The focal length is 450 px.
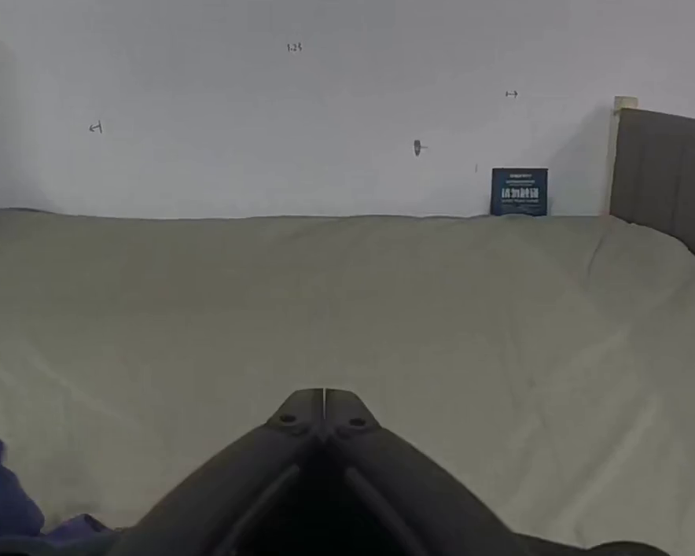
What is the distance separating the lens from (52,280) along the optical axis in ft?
2.52

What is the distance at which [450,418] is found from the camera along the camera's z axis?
1.594 ft

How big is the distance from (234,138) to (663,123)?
3.711 ft

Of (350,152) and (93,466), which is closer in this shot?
(93,466)

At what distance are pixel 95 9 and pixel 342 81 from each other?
79.6 centimetres

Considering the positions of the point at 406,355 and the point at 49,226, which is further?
the point at 49,226

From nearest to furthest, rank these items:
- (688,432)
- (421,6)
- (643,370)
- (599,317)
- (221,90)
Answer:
(688,432) → (643,370) → (599,317) → (421,6) → (221,90)

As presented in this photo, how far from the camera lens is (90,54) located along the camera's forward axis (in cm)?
108.3

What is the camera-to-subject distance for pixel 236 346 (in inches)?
24.17

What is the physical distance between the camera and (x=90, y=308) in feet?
2.24

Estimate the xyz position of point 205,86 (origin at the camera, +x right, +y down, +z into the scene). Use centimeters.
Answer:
(-39.9, -52.7, 112.6)

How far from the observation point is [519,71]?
109.4 centimetres

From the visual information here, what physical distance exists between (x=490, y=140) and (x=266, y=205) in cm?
66.5

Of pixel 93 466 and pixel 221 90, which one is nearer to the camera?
pixel 93 466

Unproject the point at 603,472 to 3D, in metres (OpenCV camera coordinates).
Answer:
(0.256, 0.206, 0.387)

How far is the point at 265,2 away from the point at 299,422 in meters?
1.23

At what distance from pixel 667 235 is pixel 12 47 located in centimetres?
197.2

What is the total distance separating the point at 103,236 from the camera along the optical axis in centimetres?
103.3

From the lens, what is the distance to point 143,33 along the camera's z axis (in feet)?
3.48

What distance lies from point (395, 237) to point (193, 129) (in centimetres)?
66.0

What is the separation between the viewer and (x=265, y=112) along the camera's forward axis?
3.791 ft

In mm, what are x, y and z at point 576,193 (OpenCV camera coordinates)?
(696, -234, 1227)

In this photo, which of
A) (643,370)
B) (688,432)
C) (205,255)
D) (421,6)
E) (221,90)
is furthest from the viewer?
(221,90)
